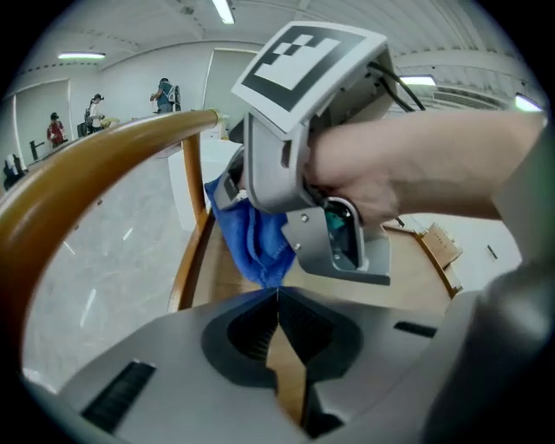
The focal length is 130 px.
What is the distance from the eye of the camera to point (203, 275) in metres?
0.128

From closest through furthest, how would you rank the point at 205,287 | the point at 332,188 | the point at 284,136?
the point at 284,136, the point at 332,188, the point at 205,287

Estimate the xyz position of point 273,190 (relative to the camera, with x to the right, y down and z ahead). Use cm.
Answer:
(-0.2, -2.0, 7.8)

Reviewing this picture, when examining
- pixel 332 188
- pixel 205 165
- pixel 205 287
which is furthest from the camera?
pixel 205 165

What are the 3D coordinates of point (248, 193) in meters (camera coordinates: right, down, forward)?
(-0.019, -0.020, 0.085)

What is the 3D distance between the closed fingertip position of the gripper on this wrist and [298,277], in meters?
0.054

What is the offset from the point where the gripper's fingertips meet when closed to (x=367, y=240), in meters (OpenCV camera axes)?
(0.079, -0.037, 0.002)

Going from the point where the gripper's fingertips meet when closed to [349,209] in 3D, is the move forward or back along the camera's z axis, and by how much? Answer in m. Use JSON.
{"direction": "back", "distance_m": 0.021}

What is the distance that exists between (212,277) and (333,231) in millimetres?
131

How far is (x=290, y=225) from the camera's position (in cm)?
10.5

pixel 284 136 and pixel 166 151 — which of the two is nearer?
pixel 284 136

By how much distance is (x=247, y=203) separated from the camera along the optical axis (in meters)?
0.131

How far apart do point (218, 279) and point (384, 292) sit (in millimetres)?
251

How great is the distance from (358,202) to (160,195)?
1713 mm

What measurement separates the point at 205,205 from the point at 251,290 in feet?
0.448

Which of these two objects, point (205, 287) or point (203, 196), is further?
point (203, 196)

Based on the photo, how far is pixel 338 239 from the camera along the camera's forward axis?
0.332 feet

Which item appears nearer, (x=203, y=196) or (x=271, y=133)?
(x=271, y=133)

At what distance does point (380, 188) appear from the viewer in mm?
66

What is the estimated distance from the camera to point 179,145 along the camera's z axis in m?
2.477

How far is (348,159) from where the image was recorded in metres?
0.065

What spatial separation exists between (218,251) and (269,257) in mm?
70

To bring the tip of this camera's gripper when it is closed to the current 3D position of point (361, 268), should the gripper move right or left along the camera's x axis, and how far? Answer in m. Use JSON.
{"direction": "right", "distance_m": 0.058}

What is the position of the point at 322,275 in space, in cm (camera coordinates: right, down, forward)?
(3.7, 4.3, 10.1)

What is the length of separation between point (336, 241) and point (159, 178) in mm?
2137

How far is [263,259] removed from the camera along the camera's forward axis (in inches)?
4.99

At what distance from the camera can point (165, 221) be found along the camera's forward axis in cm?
93.3
